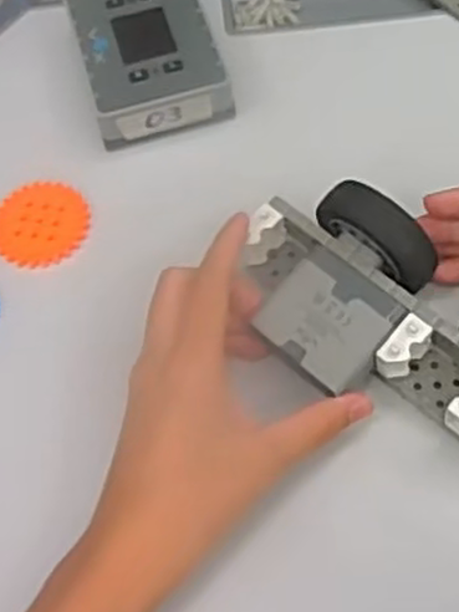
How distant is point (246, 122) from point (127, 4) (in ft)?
0.329

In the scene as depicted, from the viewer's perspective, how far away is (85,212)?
18.48 inches

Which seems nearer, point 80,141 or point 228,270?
point 228,270

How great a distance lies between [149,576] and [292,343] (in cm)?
11.3

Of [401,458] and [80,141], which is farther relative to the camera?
[80,141]

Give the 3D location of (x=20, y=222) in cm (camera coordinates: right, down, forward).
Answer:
(-11.0, -4.5, 46.8)

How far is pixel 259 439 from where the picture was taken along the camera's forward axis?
0.369 m

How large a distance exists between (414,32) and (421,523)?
0.923 feet

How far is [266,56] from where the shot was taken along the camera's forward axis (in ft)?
1.672

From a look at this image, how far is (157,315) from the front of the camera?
1.274ft

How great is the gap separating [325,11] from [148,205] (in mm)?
177

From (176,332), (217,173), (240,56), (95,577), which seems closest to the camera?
(95,577)

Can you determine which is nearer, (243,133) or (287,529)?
(287,529)

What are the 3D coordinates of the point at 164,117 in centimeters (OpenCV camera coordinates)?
(-3.5, -10.3, 47.3)

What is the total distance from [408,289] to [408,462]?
0.078m

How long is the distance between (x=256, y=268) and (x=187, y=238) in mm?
42

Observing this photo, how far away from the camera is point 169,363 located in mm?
367

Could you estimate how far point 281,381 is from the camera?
424 mm

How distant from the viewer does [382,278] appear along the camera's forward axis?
400 mm

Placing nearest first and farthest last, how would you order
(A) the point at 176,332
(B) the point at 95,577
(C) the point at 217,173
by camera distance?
(B) the point at 95,577
(A) the point at 176,332
(C) the point at 217,173

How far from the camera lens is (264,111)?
0.484 metres

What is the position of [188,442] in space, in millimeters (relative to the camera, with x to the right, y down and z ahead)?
(-16, 54, 357)

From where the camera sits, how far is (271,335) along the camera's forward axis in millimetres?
398
